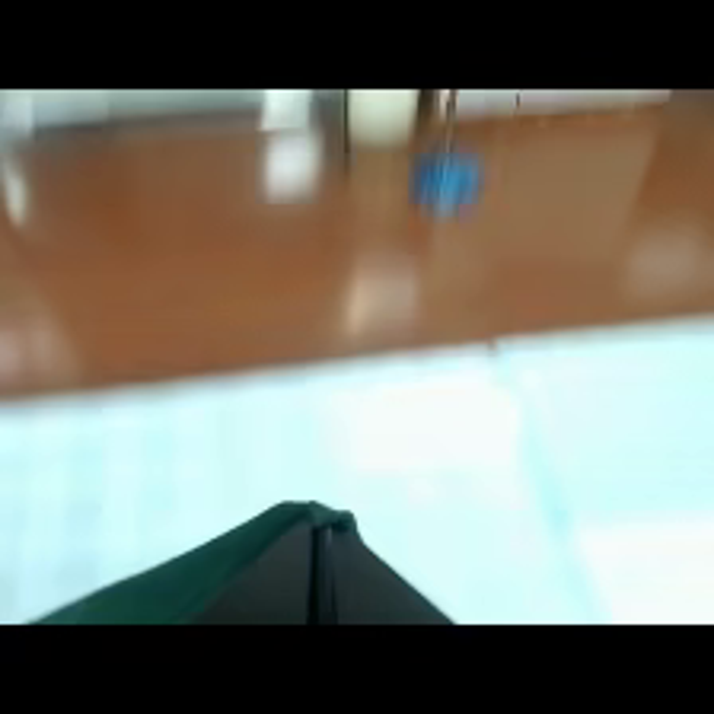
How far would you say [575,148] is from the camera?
45.29 inches

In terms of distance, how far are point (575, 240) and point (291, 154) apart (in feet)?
1.52

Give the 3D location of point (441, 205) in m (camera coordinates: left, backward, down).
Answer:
(-0.193, -1.072, -0.281)

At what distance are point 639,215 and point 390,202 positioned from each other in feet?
1.15

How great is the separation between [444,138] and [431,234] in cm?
24.4

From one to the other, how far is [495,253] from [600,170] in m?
0.26

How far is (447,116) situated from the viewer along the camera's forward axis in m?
1.21

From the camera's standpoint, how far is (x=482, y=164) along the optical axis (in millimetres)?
1133

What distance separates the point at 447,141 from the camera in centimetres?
117.2

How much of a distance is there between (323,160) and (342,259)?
241 millimetres

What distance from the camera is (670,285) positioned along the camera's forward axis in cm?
94.5

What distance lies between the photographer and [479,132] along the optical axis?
118.9cm

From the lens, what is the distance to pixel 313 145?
1.19 m

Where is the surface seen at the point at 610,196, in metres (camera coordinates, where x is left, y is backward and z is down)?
(-0.439, -1.071, -0.294)

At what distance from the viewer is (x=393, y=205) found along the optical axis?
3.539 ft

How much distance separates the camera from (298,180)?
112.9 centimetres

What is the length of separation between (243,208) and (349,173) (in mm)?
178

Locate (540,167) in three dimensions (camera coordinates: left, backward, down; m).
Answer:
(-0.353, -1.123, -0.352)
